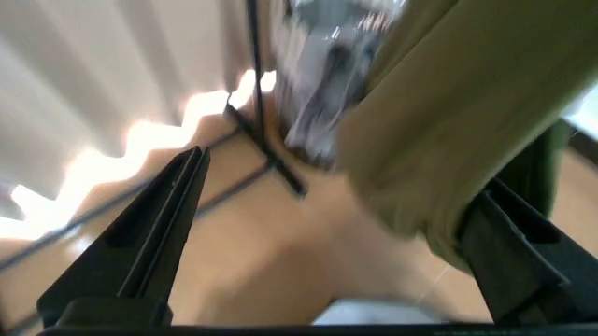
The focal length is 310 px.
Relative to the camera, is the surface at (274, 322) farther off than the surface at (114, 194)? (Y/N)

N

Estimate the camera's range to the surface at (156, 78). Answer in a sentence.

Measured from the camera, the surface at (156, 78) is 74.6 centimetres away.

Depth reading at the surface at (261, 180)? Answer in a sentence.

Relative to the camera, the surface at (261, 180) sits at a depth of 88.3 centimetres.

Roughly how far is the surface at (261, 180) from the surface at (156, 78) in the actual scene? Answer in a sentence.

A straight line from the surface at (261, 180) to the surface at (156, 78) would be 37.4 centimetres long.

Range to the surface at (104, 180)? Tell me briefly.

The surface at (104, 180) is at a depth of 84.5 centimetres.

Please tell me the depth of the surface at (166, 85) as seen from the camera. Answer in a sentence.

The z-distance from the camera to the surface at (166, 85) is 78.9 centimetres.

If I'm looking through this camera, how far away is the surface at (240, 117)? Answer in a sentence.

The estimated depth of the surface at (240, 117) from the camera is 96.1 centimetres.

